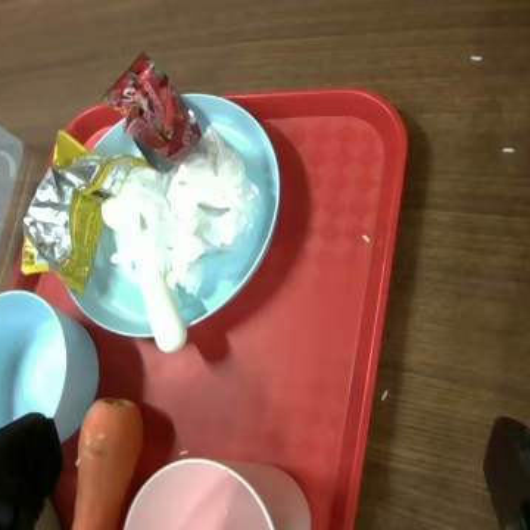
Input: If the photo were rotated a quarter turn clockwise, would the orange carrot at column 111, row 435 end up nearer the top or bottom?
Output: top
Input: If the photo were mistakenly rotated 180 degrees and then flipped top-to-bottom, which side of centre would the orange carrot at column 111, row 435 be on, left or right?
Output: right
